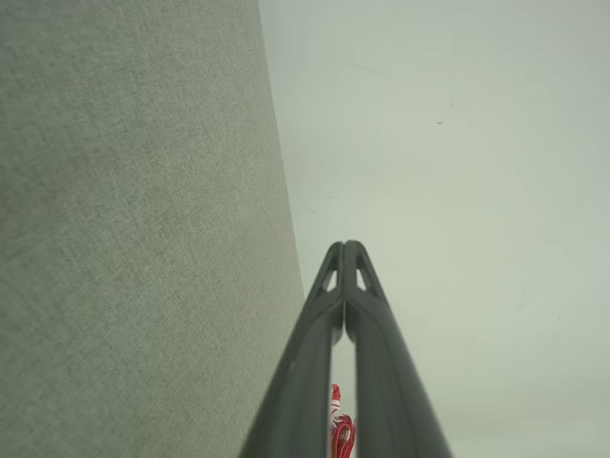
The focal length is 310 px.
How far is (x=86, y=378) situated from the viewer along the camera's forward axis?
0.153m

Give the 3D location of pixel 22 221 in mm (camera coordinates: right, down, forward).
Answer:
(-113, -3, 132)

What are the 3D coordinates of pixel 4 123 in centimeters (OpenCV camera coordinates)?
(-11.1, -3.9, 12.2)

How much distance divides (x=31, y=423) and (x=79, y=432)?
24mm

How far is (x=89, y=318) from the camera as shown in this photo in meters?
0.153

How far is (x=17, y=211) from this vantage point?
0.130 m

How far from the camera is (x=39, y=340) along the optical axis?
138 millimetres

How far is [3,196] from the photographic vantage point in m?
0.126

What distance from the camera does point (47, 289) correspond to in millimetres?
140

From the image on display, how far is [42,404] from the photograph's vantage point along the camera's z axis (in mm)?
138

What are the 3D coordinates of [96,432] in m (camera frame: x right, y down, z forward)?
(-0.105, 0.102, 0.157)

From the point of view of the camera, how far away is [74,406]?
0.149 m

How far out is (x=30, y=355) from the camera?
0.134 m
